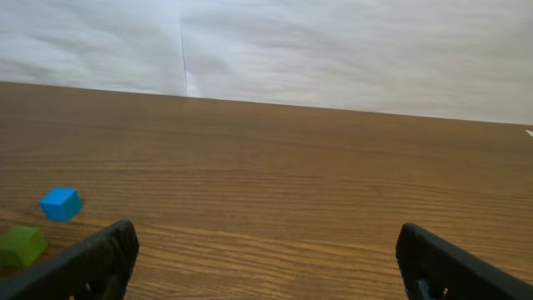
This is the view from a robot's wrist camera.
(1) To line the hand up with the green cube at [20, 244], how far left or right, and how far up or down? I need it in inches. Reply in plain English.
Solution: Before approaching the green cube at [20, 244], the arm must first move 9.1 inches left and 4.8 inches down.
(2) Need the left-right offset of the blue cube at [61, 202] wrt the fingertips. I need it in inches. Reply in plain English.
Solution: To line the gripper up with the blue cube at [61, 202], it needs to move 9.2 inches left.
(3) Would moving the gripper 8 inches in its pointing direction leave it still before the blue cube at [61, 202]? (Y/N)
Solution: N
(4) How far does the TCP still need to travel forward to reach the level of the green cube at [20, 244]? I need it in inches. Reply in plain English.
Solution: Moving straight along its axis, the tool tip reaches the level of the green cube at [20, 244] after 4.1 inches.
